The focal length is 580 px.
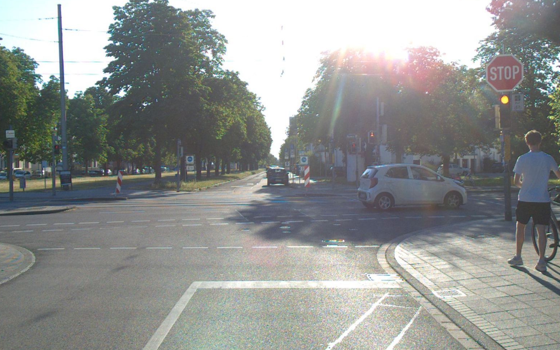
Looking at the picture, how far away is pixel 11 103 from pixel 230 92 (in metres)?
25.2

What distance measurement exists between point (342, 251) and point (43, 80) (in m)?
71.3

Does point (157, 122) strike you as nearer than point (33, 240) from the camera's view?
No

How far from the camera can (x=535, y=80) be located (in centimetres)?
3943

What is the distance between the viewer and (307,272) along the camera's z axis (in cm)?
876

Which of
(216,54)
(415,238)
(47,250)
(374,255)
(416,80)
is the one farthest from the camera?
(216,54)

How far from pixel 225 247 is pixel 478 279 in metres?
5.20

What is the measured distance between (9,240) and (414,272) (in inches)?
358

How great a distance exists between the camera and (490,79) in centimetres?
1471

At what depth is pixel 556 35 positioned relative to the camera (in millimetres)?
13966

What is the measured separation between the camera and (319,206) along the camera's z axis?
68.0 ft

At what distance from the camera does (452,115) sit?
1449 inches

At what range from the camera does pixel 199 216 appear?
17.7m

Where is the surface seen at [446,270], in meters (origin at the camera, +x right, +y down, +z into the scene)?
(2.45, 1.35, 8.53)

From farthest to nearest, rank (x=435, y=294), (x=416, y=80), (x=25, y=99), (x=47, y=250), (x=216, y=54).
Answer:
(x=25, y=99) > (x=216, y=54) > (x=416, y=80) > (x=47, y=250) > (x=435, y=294)

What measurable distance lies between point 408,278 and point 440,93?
31035 mm

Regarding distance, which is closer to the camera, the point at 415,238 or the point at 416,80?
the point at 415,238

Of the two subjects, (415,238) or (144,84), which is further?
(144,84)

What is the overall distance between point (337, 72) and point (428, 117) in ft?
42.2

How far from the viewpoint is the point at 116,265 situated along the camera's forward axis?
9.27 metres

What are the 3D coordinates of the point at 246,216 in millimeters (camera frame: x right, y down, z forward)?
(-1002, 1189, 17548)

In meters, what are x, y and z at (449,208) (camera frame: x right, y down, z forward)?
(5.56, 1.05, 19.05)

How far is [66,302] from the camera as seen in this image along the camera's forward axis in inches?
263
